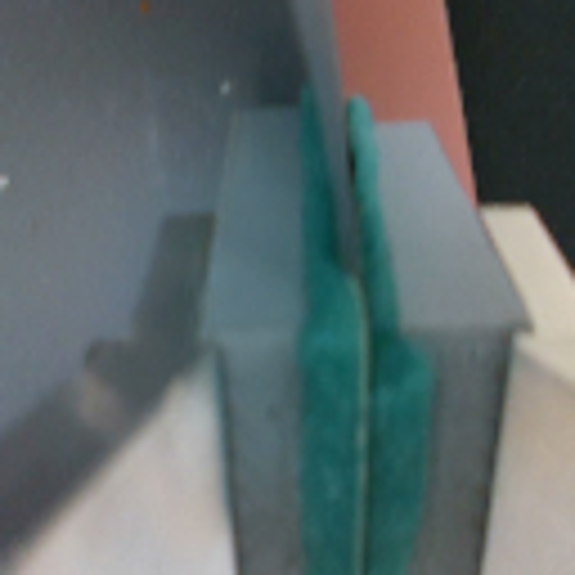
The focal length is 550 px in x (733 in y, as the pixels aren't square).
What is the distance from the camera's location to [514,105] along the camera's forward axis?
18.1 centimetres

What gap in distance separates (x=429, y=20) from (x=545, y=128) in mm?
61

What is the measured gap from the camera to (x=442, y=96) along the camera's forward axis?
15.4 cm

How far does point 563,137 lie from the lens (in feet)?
0.605

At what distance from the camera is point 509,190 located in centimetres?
19.1

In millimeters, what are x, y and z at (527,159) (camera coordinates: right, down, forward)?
(82, -34, 187)

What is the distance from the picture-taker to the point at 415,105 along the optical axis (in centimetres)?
15.3

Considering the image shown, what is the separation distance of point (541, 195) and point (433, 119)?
0.061 metres

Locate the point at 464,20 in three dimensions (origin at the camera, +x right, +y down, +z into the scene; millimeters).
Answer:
(55, -63, 171)

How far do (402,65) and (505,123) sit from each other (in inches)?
2.04

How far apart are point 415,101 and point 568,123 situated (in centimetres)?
6.5

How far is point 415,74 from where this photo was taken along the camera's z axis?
0.151 m

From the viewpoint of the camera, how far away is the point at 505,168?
7.39 inches

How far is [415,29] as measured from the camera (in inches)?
5.87

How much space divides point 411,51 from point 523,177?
6.4 cm

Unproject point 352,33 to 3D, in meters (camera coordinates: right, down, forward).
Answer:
(0.018, -0.052, 0.149)

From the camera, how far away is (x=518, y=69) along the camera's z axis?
0.177 m
